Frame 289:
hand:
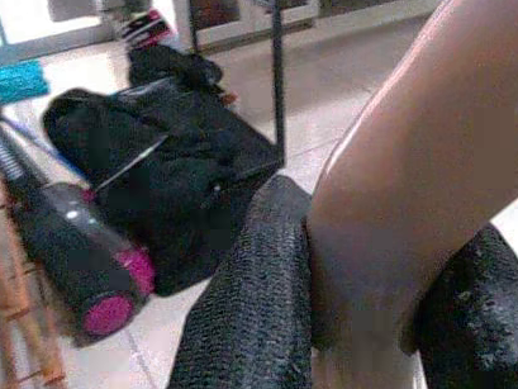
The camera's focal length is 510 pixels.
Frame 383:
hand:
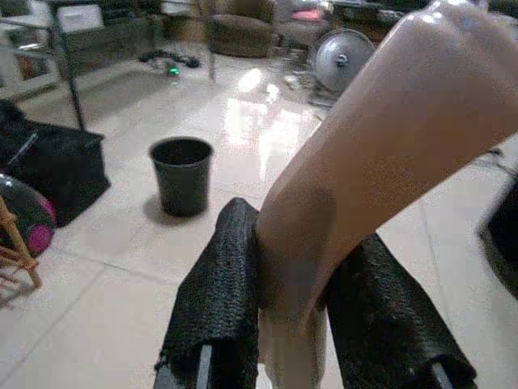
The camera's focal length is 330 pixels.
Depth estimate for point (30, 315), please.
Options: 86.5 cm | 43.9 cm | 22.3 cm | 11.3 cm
86.5 cm
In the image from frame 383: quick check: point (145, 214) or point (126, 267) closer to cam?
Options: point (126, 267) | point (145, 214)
point (126, 267)
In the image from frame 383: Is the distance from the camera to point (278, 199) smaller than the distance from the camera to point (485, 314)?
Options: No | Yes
Yes
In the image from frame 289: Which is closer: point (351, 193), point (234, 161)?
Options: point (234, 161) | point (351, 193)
point (351, 193)
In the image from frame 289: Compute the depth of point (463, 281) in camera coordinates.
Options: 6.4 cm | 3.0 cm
6.4 cm
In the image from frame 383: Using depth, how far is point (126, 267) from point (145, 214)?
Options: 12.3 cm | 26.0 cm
26.0 cm
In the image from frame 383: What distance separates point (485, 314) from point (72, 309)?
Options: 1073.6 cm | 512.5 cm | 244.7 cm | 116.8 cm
116.8 cm
